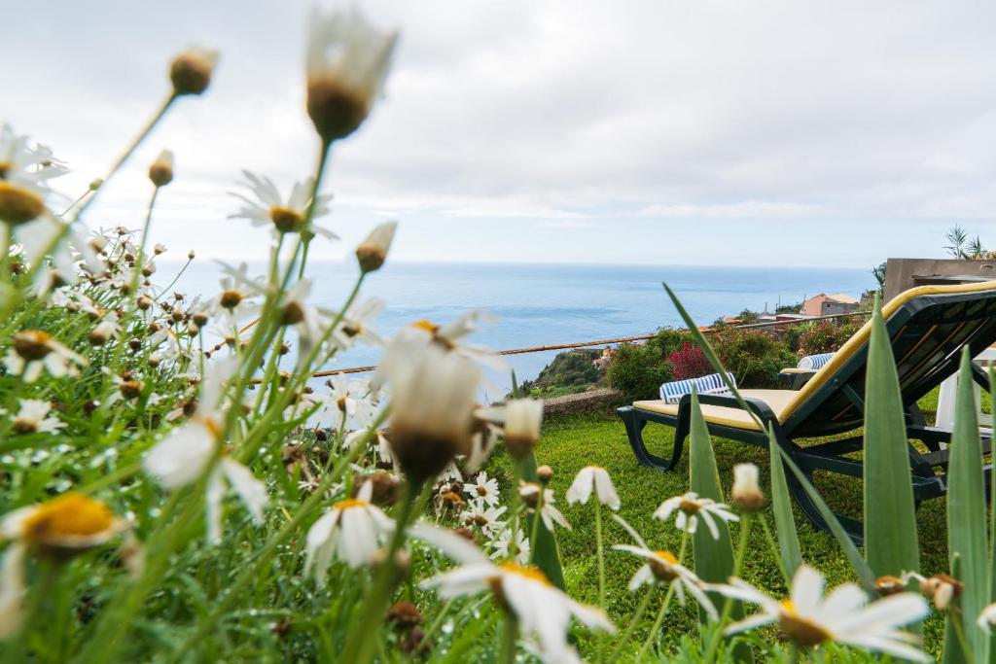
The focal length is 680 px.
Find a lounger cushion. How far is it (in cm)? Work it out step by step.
Location: (730, 413)
Edge pixels: (634, 407), (798, 393)
Apparent span = sqrt((798 - 634)**2 + (407 - 393)**2) = 165 px
Real span ~ 86.0 cm
Distance = focal length * real span / apparent span = 680 * 86.0 / 165 = 354.4 cm
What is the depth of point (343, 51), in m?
1.11
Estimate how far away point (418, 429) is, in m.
1.02
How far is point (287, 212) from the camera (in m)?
1.27
